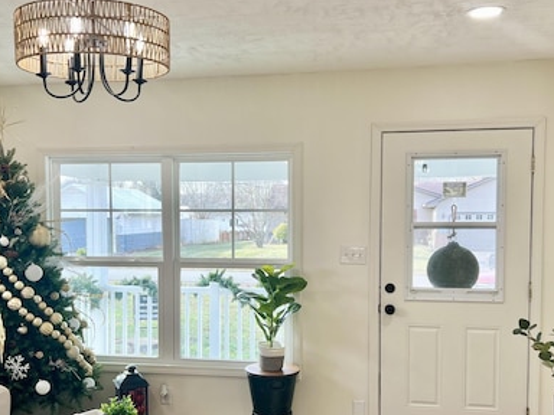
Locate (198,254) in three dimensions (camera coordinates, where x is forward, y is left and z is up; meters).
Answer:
(4.66, 0.55, -0.33)

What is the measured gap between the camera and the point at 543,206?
4.21 metres

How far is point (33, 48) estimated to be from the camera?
2226 millimetres

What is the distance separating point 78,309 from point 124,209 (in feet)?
2.62

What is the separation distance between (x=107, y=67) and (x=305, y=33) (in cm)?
128

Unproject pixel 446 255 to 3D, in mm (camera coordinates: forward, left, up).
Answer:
(4313, -1068, -309)

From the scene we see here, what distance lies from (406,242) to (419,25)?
4.80ft

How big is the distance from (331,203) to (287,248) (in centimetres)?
42

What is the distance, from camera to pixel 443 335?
4319 millimetres

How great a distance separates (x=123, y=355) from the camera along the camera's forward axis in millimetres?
4758

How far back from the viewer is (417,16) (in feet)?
10.8

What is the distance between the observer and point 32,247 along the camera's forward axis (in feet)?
13.6

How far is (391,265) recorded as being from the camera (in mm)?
4385

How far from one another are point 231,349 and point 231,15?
7.67 ft

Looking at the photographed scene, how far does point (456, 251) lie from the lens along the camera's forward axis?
4.30 meters

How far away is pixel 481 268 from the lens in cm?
428

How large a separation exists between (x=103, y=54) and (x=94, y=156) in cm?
265

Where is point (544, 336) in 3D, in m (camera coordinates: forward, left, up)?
(4.20, -1.65, -0.80)
